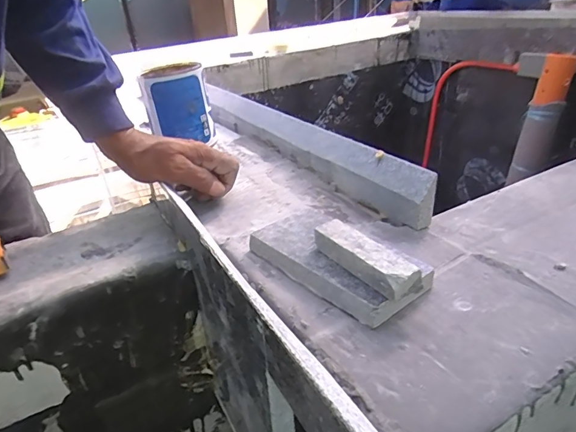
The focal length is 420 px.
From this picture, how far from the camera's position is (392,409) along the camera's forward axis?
9.50 inches

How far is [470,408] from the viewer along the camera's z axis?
0.241m

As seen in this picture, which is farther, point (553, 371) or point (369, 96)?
point (369, 96)

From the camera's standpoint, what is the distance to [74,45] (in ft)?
1.355

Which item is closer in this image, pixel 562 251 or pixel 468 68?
pixel 562 251

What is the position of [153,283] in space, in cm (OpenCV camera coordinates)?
(-13.0, 6.6, 39.9)

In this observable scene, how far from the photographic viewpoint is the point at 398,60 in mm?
1850

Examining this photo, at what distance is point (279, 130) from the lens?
61.9 centimetres

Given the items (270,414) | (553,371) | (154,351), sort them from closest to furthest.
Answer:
(553,371)
(270,414)
(154,351)

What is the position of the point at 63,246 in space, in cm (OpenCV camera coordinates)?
(-24.3, 3.2, 44.0)

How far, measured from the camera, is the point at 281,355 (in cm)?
23.4

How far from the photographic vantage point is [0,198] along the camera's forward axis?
50.4cm

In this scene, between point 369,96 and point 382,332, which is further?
point 369,96

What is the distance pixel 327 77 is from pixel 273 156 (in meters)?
1.174

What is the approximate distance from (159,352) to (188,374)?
0.051 meters

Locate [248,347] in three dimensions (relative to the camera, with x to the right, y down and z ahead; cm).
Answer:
(-2.8, 9.4, 29.6)

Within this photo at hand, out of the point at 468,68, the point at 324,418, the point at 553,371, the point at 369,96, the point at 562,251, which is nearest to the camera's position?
the point at 324,418

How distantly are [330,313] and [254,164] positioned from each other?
0.325 meters

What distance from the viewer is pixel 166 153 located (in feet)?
1.412

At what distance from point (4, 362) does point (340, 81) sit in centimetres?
161.5

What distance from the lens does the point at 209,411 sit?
502 millimetres

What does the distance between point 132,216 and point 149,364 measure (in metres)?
0.168

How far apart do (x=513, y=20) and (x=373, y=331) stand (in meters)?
1.633
